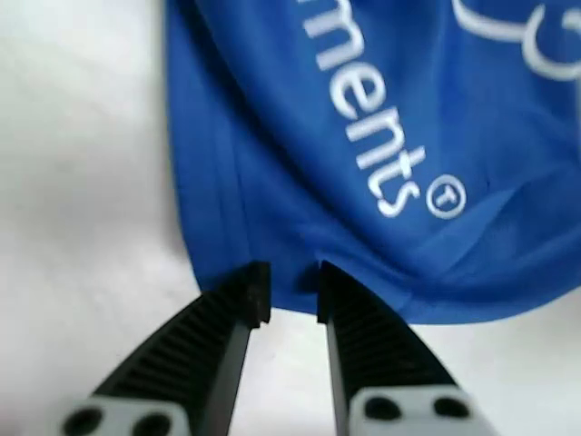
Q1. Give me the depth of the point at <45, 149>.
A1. 132 millimeters or so.

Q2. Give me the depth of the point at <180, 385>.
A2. 84 millimeters or so.

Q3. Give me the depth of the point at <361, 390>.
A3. 82 millimeters or so.

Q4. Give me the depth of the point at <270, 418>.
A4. 196 millimeters or so.

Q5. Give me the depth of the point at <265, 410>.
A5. 194 millimeters or so.

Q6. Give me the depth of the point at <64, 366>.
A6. 174 millimeters or so.

